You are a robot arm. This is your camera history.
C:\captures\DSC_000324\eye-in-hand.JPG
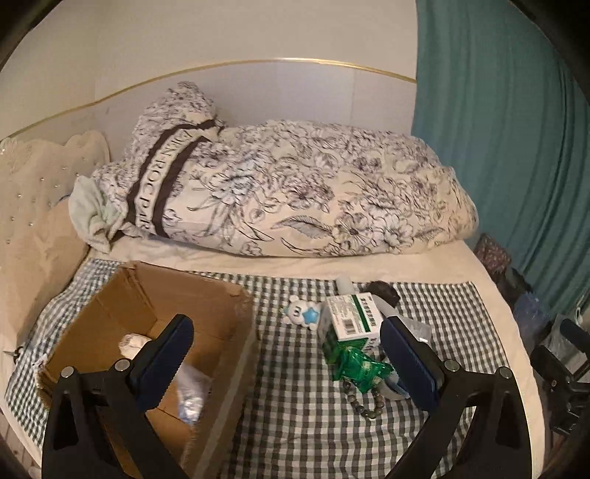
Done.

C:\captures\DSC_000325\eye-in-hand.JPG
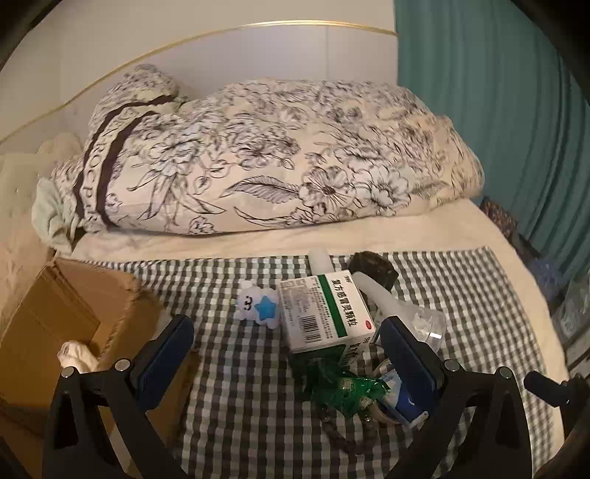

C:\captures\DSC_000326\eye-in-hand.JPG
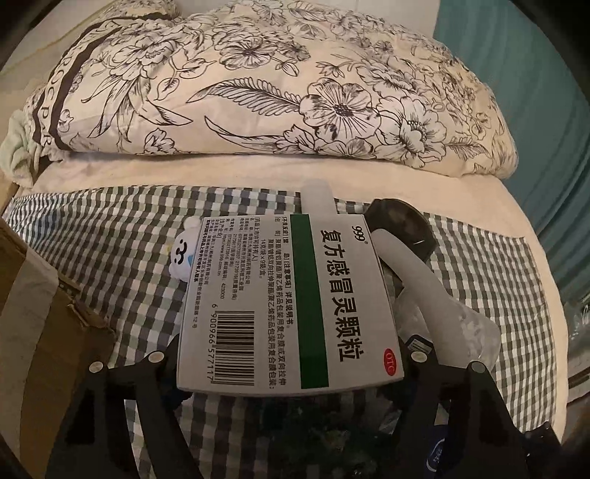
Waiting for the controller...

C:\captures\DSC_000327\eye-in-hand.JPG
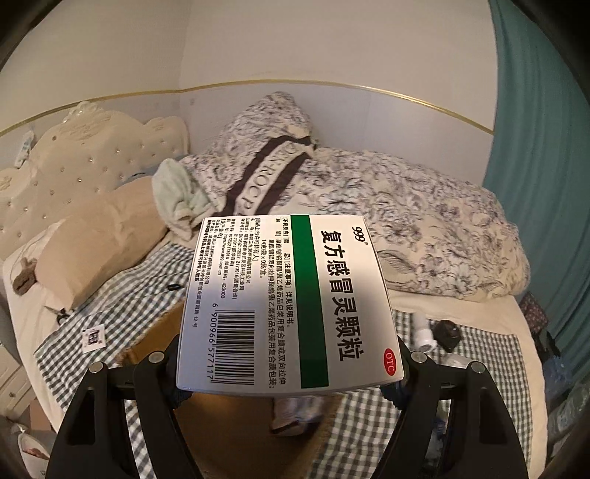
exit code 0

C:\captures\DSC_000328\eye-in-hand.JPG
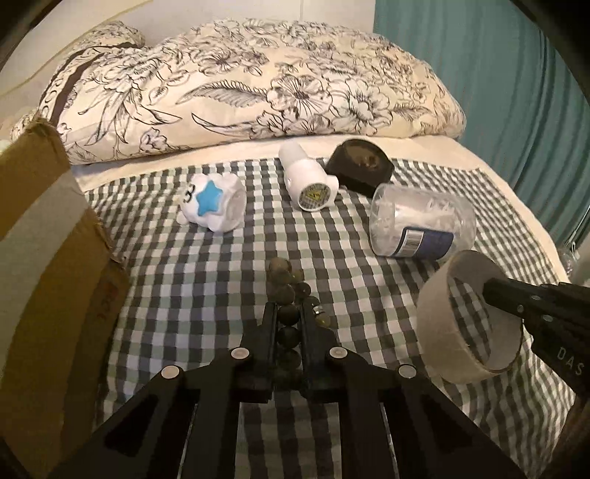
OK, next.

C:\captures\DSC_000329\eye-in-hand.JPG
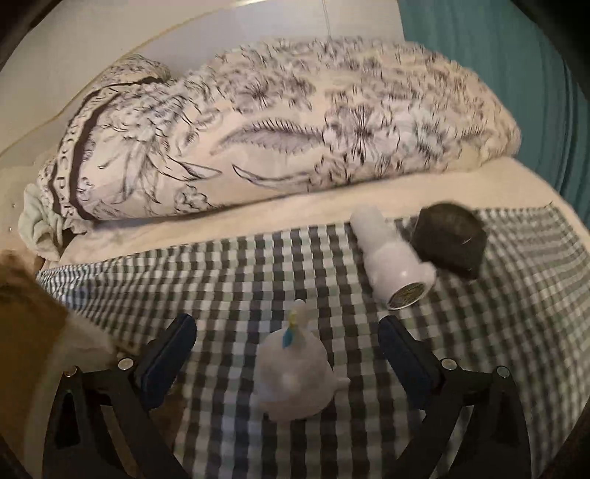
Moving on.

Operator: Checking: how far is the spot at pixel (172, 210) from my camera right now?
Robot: 0.284 m.
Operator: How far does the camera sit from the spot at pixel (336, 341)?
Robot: 0.154 m.
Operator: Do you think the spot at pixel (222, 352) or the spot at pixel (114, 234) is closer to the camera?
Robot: The spot at pixel (222, 352).
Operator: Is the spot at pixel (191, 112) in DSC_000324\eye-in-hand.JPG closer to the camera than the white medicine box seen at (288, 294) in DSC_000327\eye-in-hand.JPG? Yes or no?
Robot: No.
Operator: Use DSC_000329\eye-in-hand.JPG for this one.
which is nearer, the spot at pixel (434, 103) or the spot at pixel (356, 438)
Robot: The spot at pixel (356, 438).
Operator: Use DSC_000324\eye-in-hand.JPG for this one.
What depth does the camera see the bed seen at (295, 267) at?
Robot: 0.524 m.
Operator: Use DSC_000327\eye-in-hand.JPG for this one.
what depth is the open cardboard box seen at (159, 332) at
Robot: 0.244 m.
